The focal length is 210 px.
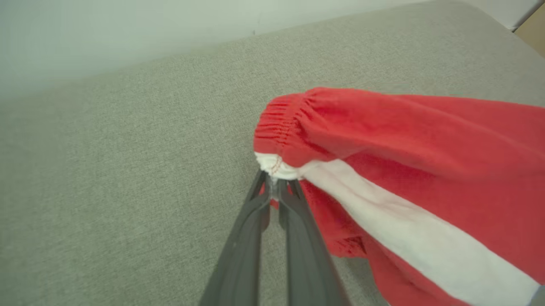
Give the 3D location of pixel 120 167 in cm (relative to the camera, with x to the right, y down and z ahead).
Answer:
(-12.7, 1.8, 17.4)

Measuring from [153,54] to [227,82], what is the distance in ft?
0.814

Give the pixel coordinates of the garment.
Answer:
(383,169)

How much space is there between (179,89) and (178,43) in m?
0.222

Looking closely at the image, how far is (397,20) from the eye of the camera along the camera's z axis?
330 mm

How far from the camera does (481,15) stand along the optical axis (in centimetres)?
39.0

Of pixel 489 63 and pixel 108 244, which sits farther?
pixel 489 63

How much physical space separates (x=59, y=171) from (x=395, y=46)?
407mm

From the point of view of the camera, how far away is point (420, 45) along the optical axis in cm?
29.1

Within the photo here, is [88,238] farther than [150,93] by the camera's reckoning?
No

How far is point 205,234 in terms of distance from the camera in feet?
0.502

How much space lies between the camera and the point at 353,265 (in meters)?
0.150

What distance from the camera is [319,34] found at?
29.5cm

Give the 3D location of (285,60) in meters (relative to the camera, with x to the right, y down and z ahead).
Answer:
(0.018, -0.107, 0.256)

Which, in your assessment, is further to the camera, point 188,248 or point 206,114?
point 206,114

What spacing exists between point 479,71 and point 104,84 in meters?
0.486

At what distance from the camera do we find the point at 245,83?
9.08 inches

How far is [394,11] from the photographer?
35.1cm
